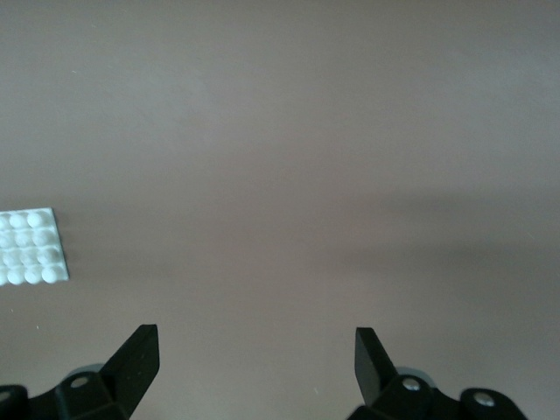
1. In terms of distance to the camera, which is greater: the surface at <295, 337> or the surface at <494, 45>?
surface at <295, 337>
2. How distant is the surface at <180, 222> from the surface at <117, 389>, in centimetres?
43.8
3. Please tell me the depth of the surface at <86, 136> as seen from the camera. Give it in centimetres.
52.6
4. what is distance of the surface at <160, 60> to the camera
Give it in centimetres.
49.2
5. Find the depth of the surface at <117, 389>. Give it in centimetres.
11.8
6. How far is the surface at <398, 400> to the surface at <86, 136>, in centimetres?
57.4
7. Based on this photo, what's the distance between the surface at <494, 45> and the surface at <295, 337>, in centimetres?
51.8
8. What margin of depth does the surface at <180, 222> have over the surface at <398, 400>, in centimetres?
44.2
